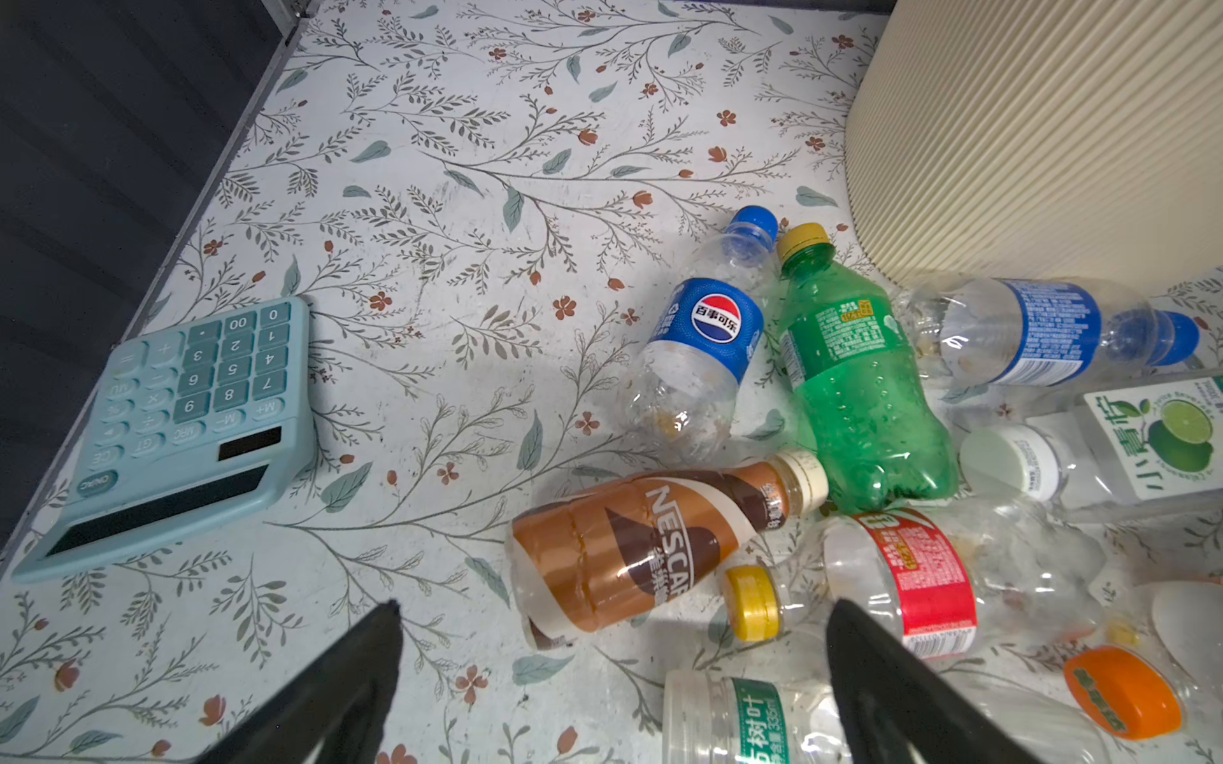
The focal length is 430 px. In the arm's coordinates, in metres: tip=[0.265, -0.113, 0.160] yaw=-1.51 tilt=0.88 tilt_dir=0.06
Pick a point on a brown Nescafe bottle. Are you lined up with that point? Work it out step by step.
Brown Nescafe bottle: pixel (609, 550)
Spot straight below the gripper: (608, 608)
Offset right in the image ~ 0.000 m
Offset up in the image ~ 0.021 m
Image right, in the arm's axes = (cos(yaw), sin(yaw)) = (cos(-1.51), sin(-1.51)) = (0.061, -0.998)
Image up, in the arm's axes = (-sin(yaw), cos(yaw)) = (0.998, 0.061)
Move = offset right * image right + offset up * image up = 0.000 * (0.061, -0.998) + 0.021 * (0.998, 0.061) = (0.021, 0.001) m
Target = tip + move = (0.265, -0.113) + (0.021, 0.001) = (0.286, -0.112) m
Length of the move = sqrt(0.021**2 + 0.001**2) = 0.021 m
Lined up (within 0.02 m)? 0.021 >= 0.02, so no
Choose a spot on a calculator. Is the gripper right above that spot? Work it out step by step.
Calculator: pixel (197, 441)
Spot straight below the gripper: (608, 608)
Offset right in the image ~ -0.228 m
Offset up in the image ~ 0.079 m
Image right, in the arm's axes = (cos(yaw), sin(yaw)) = (cos(-1.51), sin(-1.51)) = (0.061, -0.998)
Image up, in the arm's axes = (-sin(yaw), cos(yaw)) = (0.998, 0.061)
Move = offset right * image right + offset up * image up = -0.228 * (0.061, -0.998) + 0.079 * (0.998, 0.061) = (0.065, 0.232) m
Target = tip + move = (0.265, -0.113) + (0.065, 0.232) = (0.330, 0.119) m
Length of the move = sqrt(0.065**2 + 0.232**2) = 0.241 m
Lined up (within 0.02 m)? 0.241 >= 0.02, so no
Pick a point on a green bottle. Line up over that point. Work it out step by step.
Green bottle: pixel (885, 449)
Spot straight below the gripper: (608, 608)
Offset right in the image ~ 0.132 m
Offset up in the image ~ 0.062 m
Image right, in the arm's axes = (cos(yaw), sin(yaw)) = (cos(-1.51), sin(-1.51)) = (0.061, -0.998)
Image up, in the arm's axes = (-sin(yaw), cos(yaw)) = (0.998, 0.061)
Move = offset right * image right + offset up * image up = 0.132 * (0.061, -0.998) + 0.062 * (0.998, 0.061) = (0.070, -0.128) m
Target = tip + move = (0.265, -0.113) + (0.070, -0.128) = (0.335, -0.241) m
Length of the move = sqrt(0.070**2 + (-0.128)**2) = 0.146 m
Lined up before the move (within 0.02 m)? 0.146 >= 0.02, so no
